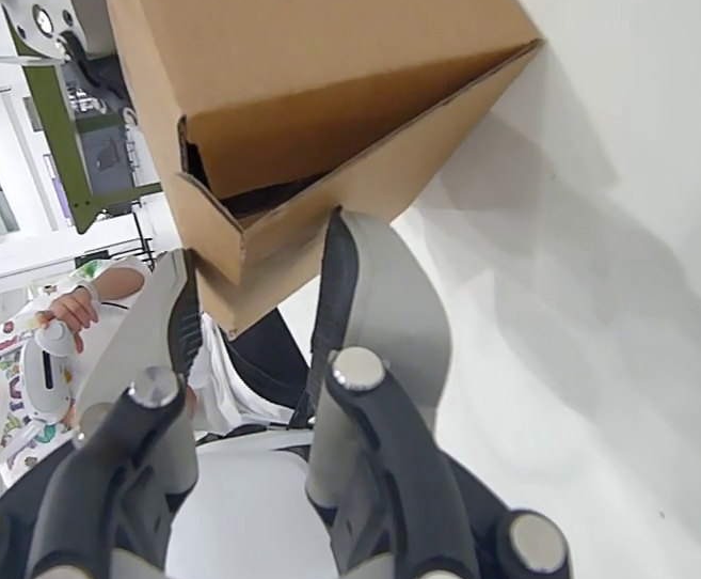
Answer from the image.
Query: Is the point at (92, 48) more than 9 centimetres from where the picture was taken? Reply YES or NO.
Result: YES
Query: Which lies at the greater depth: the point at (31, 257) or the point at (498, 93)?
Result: The point at (31, 257).
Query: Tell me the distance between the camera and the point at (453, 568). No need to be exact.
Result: Depth: 7 centimetres.
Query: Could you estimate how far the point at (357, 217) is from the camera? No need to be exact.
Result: Close to 11 centimetres.
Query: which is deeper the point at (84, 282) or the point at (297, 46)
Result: That would be the point at (84, 282).
